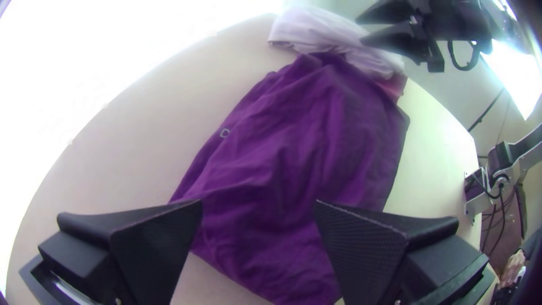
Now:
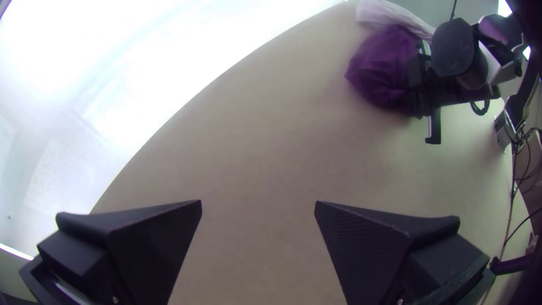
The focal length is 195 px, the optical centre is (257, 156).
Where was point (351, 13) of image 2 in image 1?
[267, 28]
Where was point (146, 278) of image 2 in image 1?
on the gripper
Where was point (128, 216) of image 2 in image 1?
on the gripper
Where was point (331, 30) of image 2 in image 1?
[221, 58]
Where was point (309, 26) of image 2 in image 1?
[191, 54]
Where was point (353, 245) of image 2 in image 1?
on the gripper
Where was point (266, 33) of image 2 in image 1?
[131, 72]
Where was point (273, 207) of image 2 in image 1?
out of view
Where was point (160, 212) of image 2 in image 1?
on the gripper
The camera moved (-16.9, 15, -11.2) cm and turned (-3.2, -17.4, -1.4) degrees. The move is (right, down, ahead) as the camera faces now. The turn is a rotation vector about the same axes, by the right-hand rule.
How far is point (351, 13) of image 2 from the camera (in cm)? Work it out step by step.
Same point in image 1: (267, 28)
Lens distortion: too large to triangulate
Depth by eye ≈ 47.1 cm
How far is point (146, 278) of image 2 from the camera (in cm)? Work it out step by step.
Same point in image 1: it moves with the camera, so can't triangulate
Depth by eye ≈ 5.3 cm
